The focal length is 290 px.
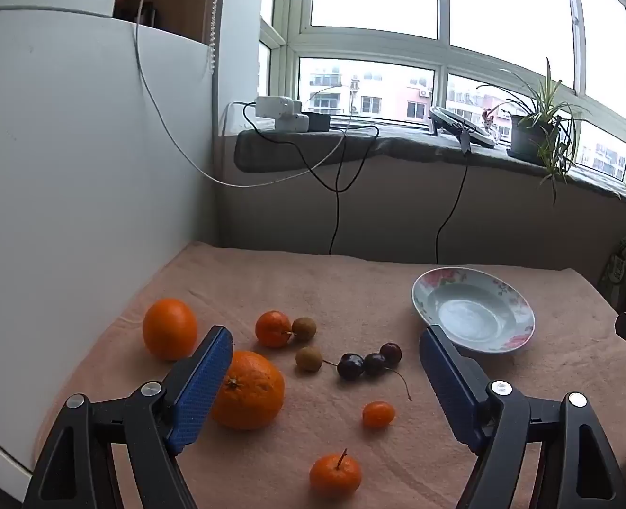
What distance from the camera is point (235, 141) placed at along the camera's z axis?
0.566 meters

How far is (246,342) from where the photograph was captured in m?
0.316

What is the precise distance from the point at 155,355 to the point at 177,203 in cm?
28.7

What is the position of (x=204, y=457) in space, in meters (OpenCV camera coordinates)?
(-0.092, 0.168, 0.186)

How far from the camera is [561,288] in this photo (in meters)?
0.402

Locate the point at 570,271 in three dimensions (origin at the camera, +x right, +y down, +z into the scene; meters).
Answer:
(0.563, 0.040, 0.453)

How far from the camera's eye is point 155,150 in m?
0.373

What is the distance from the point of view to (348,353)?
0.934 ft

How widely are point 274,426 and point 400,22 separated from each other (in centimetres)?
147.0

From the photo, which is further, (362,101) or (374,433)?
(362,101)

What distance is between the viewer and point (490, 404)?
6.4cm

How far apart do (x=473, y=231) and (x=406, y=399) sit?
476 millimetres

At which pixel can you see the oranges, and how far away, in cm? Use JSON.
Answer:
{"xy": [249, 388], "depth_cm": 20.9}

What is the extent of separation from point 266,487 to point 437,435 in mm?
153

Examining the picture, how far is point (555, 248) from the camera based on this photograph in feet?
1.922

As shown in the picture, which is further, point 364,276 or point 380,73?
point 380,73

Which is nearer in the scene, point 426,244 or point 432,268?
point 432,268

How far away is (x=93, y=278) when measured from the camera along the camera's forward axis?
0.272m
